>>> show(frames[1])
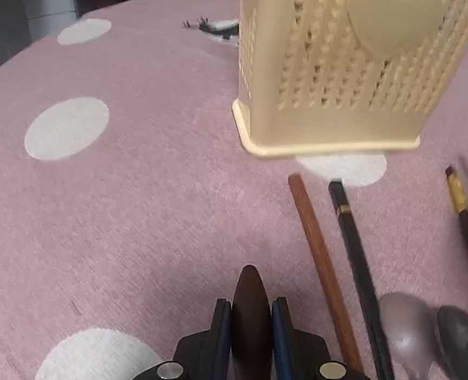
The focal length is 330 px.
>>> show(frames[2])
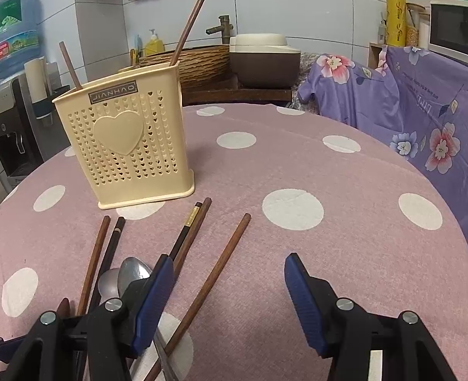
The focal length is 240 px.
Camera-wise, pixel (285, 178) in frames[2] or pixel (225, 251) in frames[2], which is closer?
Pixel (225, 251) in frames[2]
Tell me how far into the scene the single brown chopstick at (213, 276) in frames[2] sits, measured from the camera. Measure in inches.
7.5 inches
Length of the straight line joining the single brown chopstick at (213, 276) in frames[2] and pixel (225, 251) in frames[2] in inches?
1.1 inches
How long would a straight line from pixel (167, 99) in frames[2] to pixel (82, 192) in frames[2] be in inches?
8.4 inches
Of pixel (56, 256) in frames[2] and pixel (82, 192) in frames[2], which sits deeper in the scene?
Pixel (82, 192) in frames[2]
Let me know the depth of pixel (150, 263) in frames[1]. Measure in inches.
5.9 inches
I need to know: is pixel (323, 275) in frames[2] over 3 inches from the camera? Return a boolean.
True
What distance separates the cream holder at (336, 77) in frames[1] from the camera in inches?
6.4 inches
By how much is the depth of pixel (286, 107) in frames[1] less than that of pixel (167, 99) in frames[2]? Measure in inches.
1.4 inches
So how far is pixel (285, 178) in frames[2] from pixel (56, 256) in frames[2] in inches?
11.9 inches
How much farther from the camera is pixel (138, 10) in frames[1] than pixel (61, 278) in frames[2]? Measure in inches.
7.3 inches
